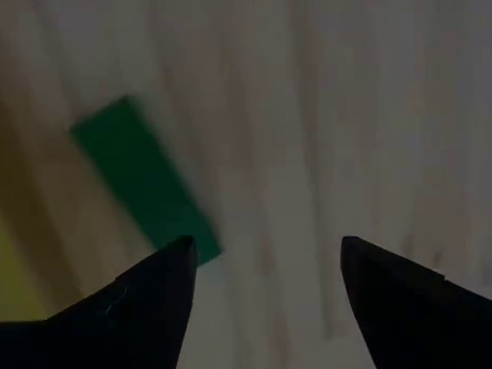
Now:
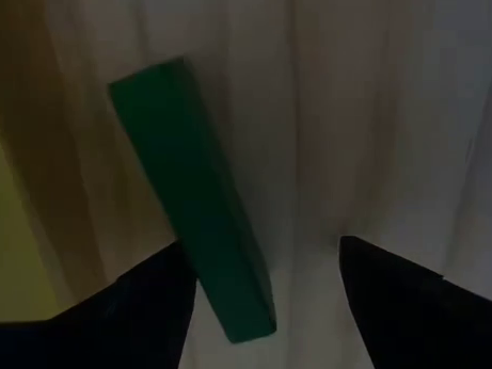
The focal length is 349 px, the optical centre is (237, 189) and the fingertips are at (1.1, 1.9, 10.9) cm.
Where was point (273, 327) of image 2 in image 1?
[218, 253]
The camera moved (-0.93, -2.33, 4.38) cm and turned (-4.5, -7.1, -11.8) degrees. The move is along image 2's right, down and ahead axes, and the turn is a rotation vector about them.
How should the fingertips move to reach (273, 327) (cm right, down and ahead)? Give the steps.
Same point in image 1: (218, 253)
Lens distortion: small
With the camera's turn undone = (218, 253) rotated by (4.5, 7.1, 11.8) degrees = (251, 224)
Shift in y = 224 - 327 = -103 px
Pixels from centre = 224 - 189 = 35 px
Depth = (focal length * move down - pixels from centre * move ahead) / shift = (349 * (-2.33) - 35 * 4.38) / (-103) = (-813.17 - 153.3) / (-103) = -966.47 / (-103) = 9.4 cm
Right of the camera = (x - centre x) * depth / focal length = (273 - 237) * 9.4 / 349 = 1.0 cm
Down from the camera = (y - centre y) * depth / focal length = (327 - 189) * 9.4 / 349 = 3.7 cm
Offset = (right, down, depth) - fingertips = (1.0, 3.7, 9.4) - (1.1, 1.9, 10.9) = (-0.1, 1.8, -1.5) cm
Between the fingers? maybe
